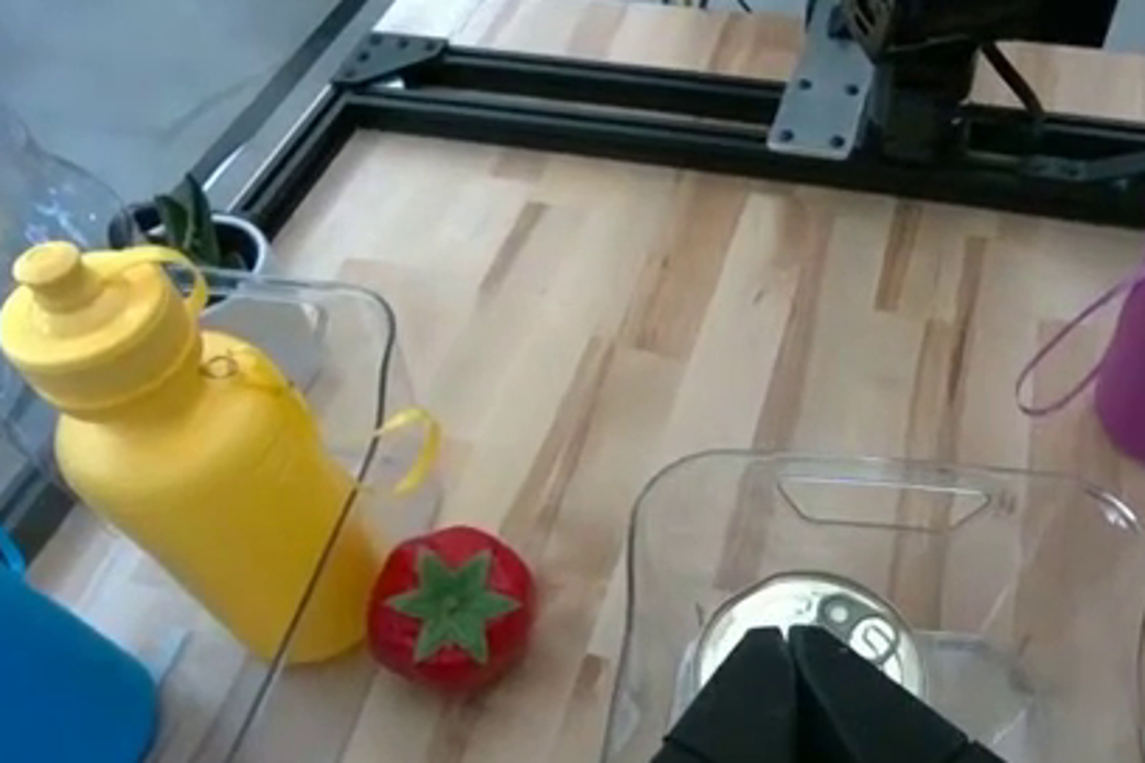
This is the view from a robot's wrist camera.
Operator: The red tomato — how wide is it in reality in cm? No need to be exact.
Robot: The red tomato measures 6cm across.
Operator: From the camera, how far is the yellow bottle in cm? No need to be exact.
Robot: Relative to the camera, the yellow bottle sits at a depth of 28cm.
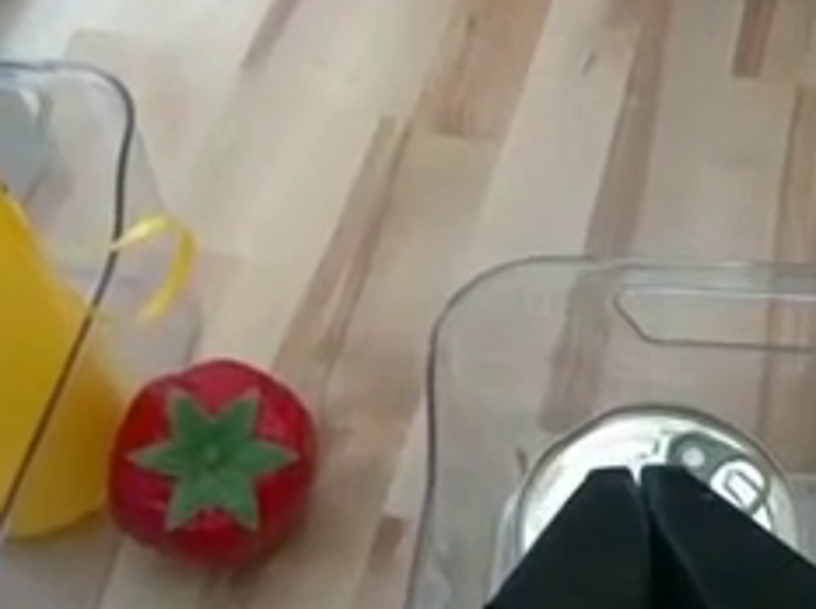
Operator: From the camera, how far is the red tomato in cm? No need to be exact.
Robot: Relative to the camera, the red tomato sits at a depth of 34cm.
